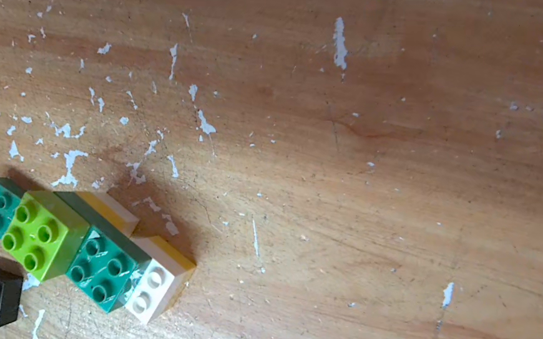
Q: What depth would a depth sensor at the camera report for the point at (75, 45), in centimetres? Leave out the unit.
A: 28.1
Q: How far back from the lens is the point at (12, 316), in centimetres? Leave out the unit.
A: 26.8
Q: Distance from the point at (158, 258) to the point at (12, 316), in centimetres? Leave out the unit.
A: 13.8
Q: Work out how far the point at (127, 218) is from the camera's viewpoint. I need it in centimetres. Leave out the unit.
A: 24.9
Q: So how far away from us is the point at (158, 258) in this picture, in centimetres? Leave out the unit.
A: 22.7
